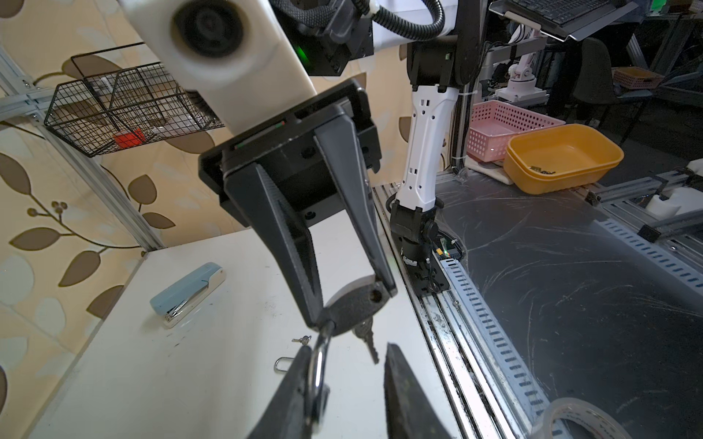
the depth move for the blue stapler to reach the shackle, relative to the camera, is closer
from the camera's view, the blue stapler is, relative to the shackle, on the left.
